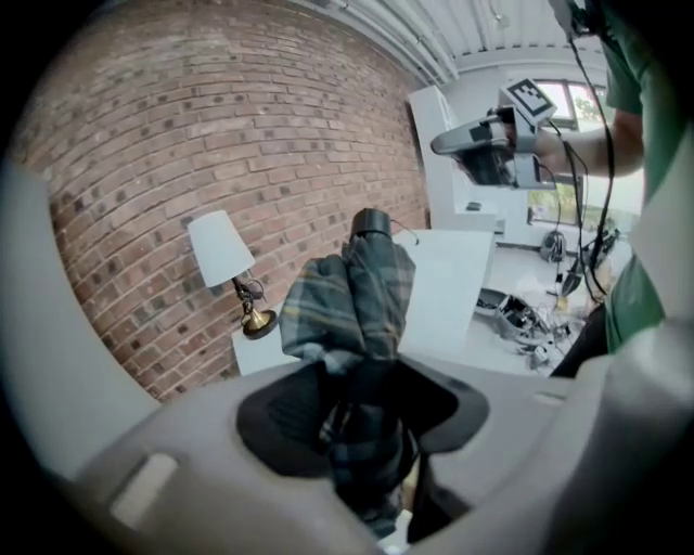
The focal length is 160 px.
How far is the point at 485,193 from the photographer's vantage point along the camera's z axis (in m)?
1.428

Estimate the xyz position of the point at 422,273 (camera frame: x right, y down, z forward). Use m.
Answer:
(0.260, -0.011, 0.582)

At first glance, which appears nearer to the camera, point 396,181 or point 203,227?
point 203,227

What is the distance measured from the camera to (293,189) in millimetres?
593

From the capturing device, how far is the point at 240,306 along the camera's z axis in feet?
1.721

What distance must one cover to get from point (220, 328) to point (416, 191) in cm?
166.6

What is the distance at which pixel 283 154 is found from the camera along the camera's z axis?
1.733 ft

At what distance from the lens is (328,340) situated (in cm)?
8.5

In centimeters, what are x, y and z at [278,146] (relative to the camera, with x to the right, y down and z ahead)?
(-28.8, -50.5, 50.5)

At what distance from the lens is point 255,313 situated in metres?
0.483

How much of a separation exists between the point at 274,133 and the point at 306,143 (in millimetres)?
144

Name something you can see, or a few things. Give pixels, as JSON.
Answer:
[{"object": "folded plaid umbrella", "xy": [357, 295]}]

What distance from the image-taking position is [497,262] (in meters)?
1.611

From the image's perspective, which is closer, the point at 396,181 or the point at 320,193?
the point at 320,193

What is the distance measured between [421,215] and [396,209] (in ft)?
1.584

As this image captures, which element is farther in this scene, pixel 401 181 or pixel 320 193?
pixel 401 181

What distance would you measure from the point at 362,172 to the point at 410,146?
2.547 feet

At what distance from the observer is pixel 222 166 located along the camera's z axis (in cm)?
39.5
